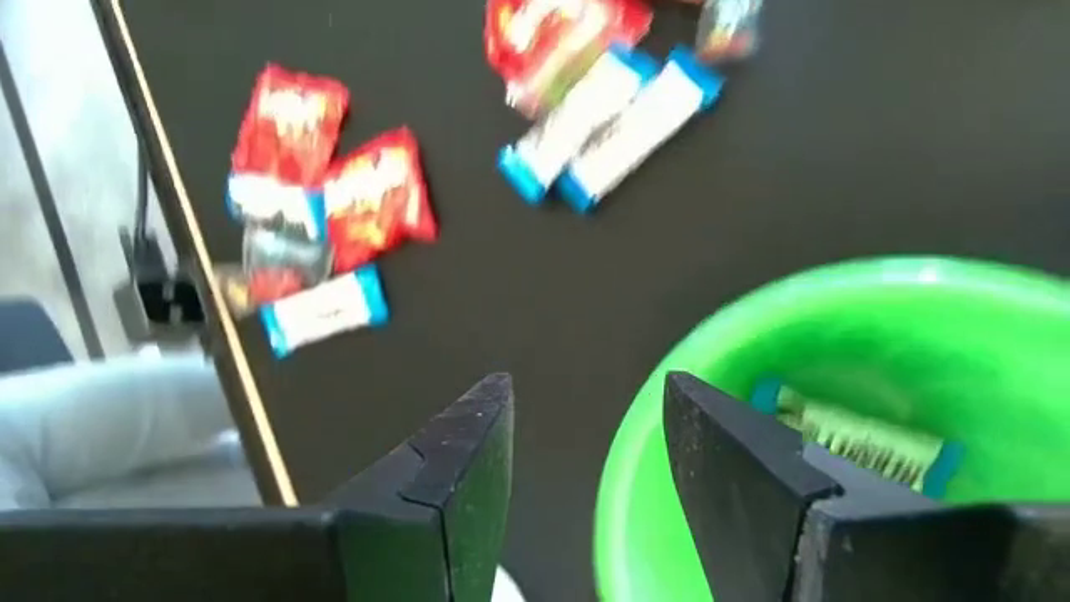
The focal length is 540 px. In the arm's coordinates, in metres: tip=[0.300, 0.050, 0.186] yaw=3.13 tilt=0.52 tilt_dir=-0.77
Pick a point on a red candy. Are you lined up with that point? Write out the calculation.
Red candy: at (377, 203)
Going straight down, the gripper lands at: (706, 334)
Gap right in the image ≈ -0.199 m
Gap up in the image ≈ 0.078 m
Image right, in the arm's axes = (cos(yaw), sin(yaw)) = (cos(3.13), sin(3.13)) = (-1.000, 0.012)
Image up, in the arm's axes = (-sin(yaw), cos(yaw)) = (-0.012, -1.000)
Move = gap right × image right + gap up × image up = -0.199 × (-1.000, 0.012) + 0.078 × (-0.012, -1.000) = (0.198, -0.080) m
Goal = tip + move = (0.300, 0.050) + (0.198, -0.080) = (0.498, -0.030) m
Length of the move = √(0.198² + (-0.080)²) = 0.214 m
Lined up (within 0.02 m)? 0.214 ≥ 0.02, so no
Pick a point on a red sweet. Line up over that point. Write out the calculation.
Red sweet: at (291, 124)
Going straight down, the gripper lands at: (706, 334)
Gap right in the image ≈ -0.270 m
Gap up in the image ≈ 0.136 m
Image right, in the arm's axes = (cos(yaw), sin(yaw)) = (cos(3.13), sin(3.13)) = (-1.000, 0.012)
Image up, in the arm's axes = (-sin(yaw), cos(yaw)) = (-0.012, -1.000)
Move = gap right × image right + gap up × image up = -0.270 × (-1.000, 0.012) + 0.136 × (-0.012, -1.000) = (0.268, -0.139) m
Goal = tip + move = (0.300, 0.050) + (0.268, -0.139) = (0.568, -0.089) m
Length of the move = √(0.268² + (-0.139)²) = 0.302 m
Lined up to begin with (within 0.02 m)? 0.302 ≥ 0.02, so no
